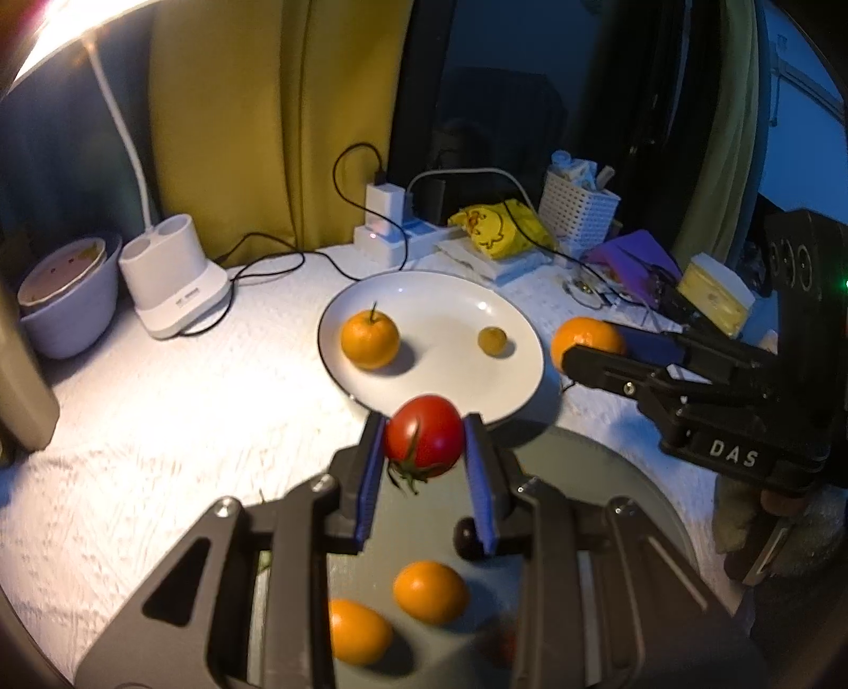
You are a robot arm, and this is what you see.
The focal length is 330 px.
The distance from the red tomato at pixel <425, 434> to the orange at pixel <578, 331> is 10.0 cm.
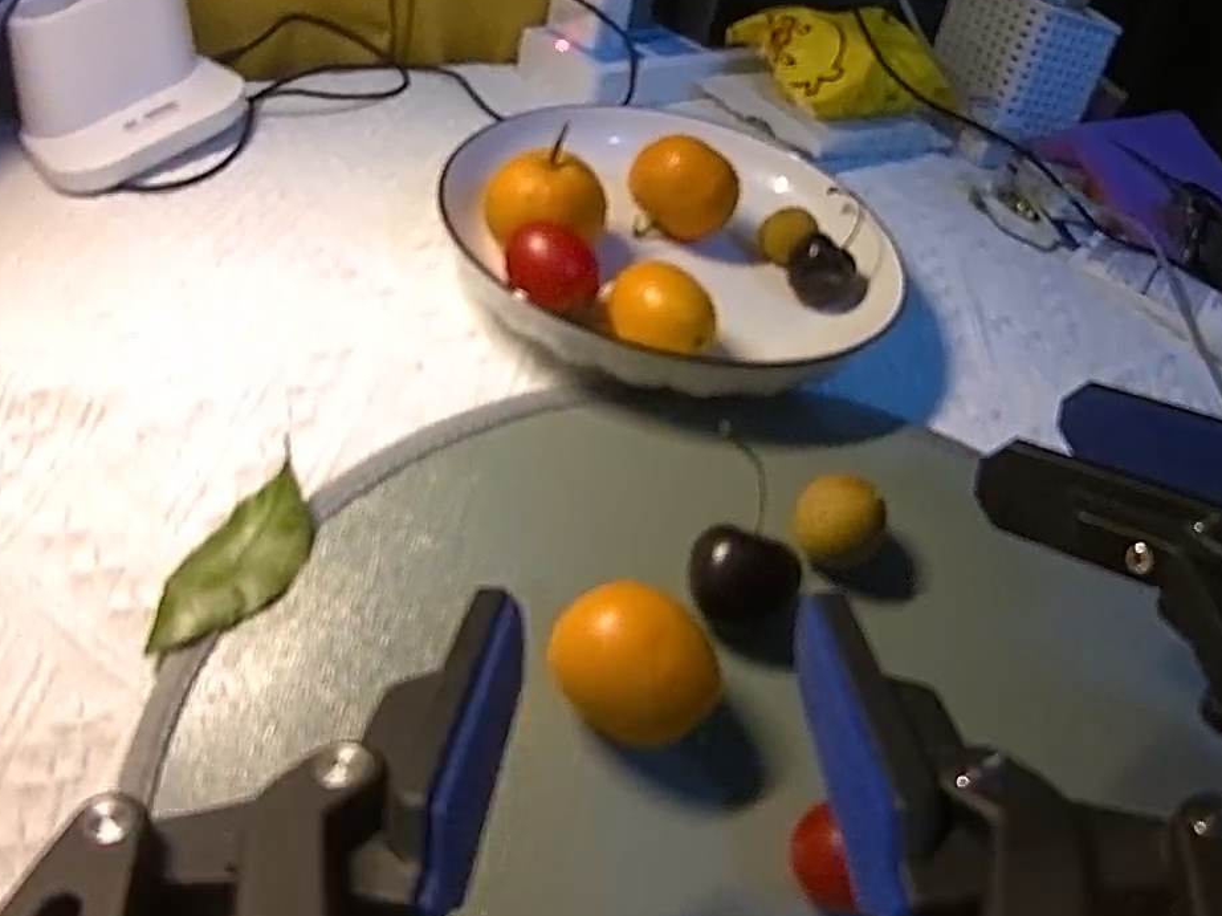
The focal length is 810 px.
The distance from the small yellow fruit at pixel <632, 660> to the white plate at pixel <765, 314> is 17.3 cm.
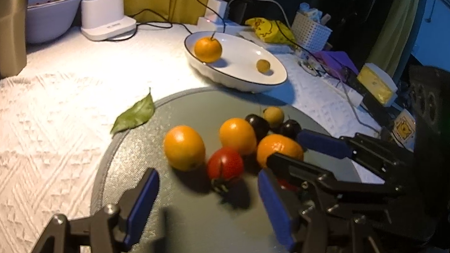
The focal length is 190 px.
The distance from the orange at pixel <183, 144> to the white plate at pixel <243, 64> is 23.5 cm.
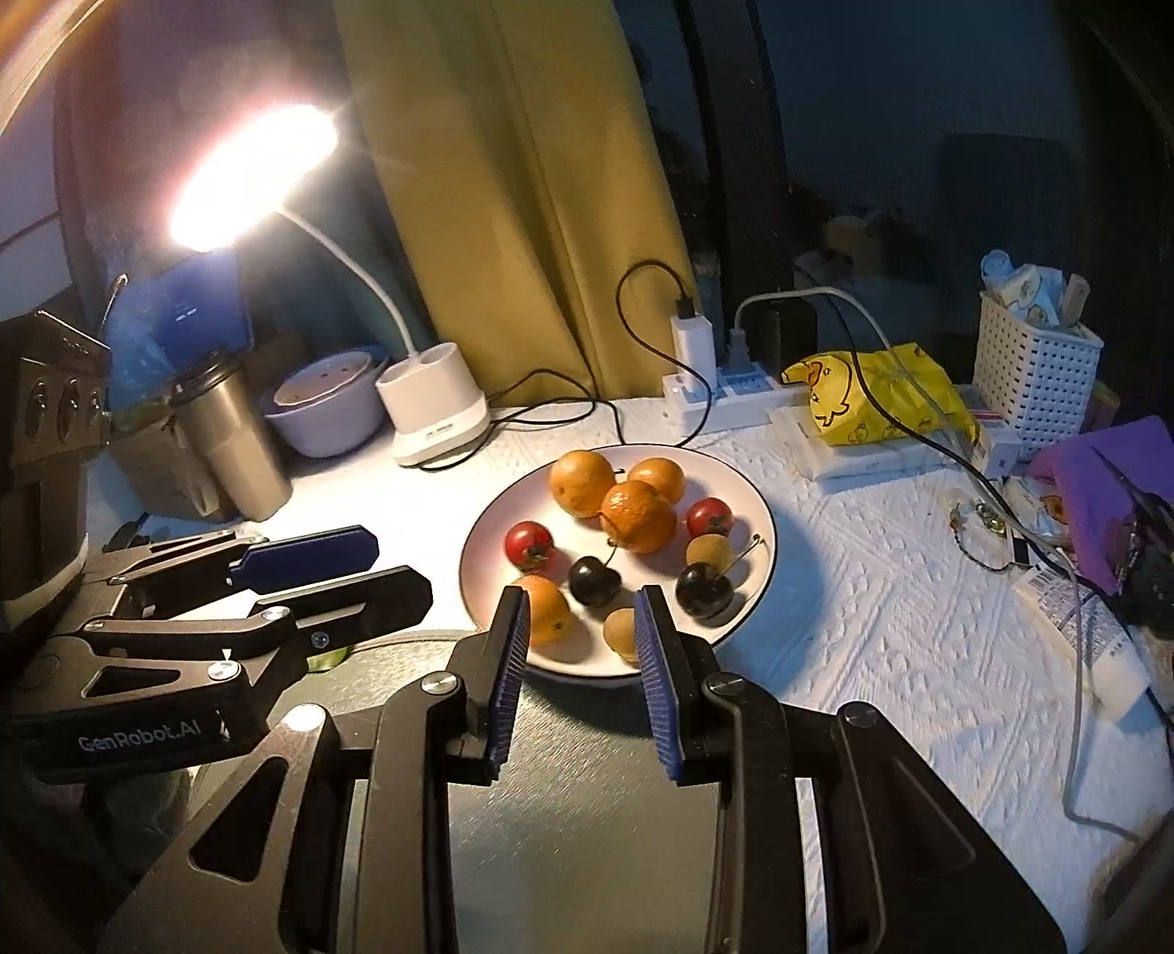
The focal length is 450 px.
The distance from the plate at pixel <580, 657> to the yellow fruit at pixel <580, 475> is 11.2 cm.
